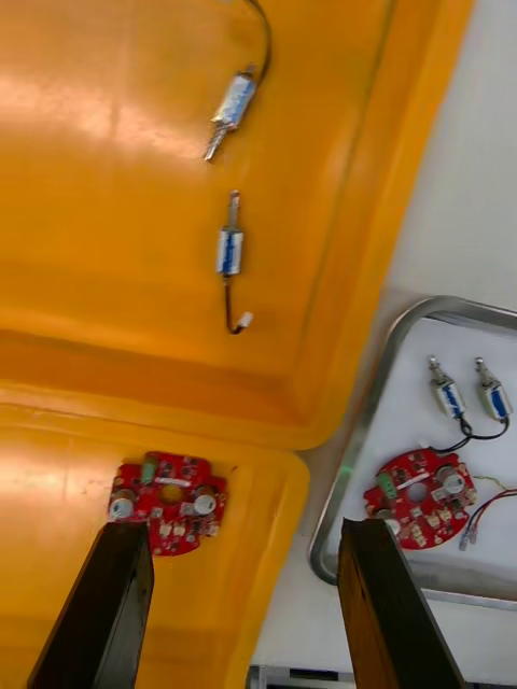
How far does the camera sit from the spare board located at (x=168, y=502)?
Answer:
approx. 34.2 centimeters
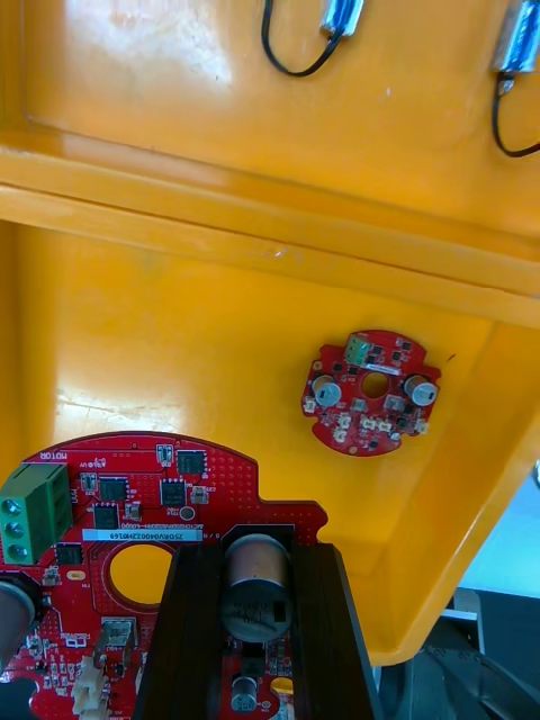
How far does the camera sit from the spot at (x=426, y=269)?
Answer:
approx. 20.2 centimeters
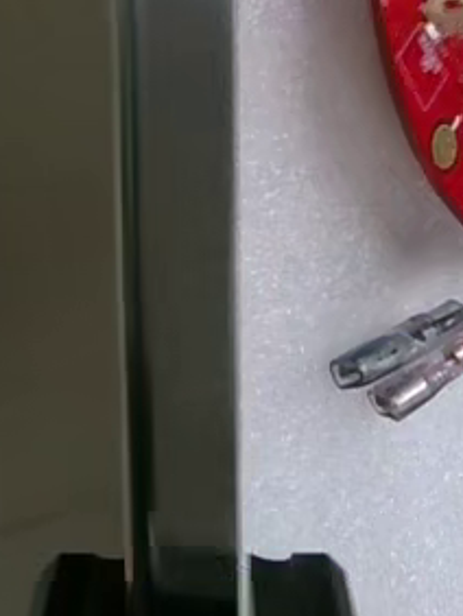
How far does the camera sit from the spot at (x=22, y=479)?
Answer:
approx. 13.5 centimeters
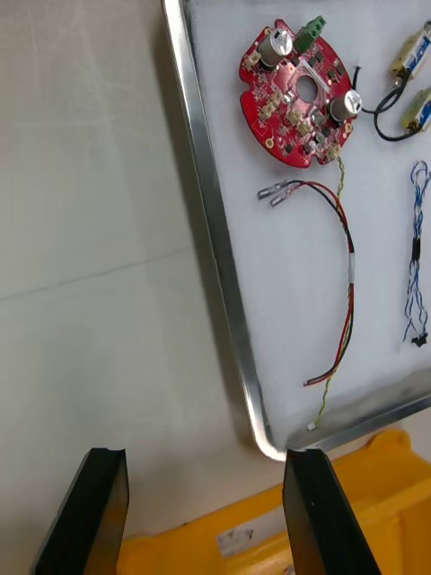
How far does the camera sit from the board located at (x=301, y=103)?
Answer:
approx. 23.7 centimeters
